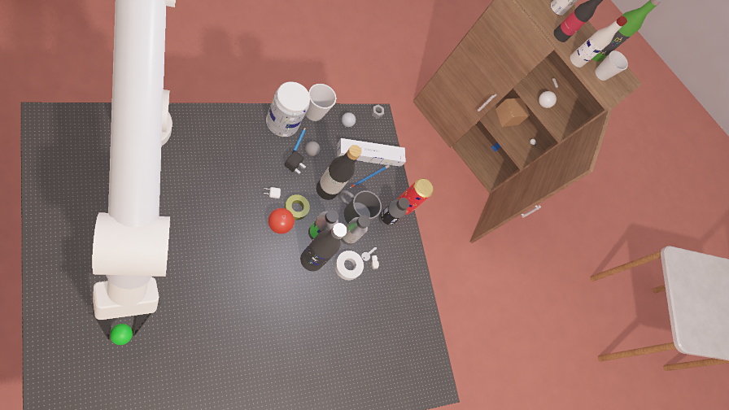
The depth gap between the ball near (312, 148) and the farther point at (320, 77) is 116 cm.
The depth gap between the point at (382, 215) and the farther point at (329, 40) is 125 cm.
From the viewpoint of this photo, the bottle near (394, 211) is 143 cm away.
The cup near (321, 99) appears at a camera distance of 154 cm.
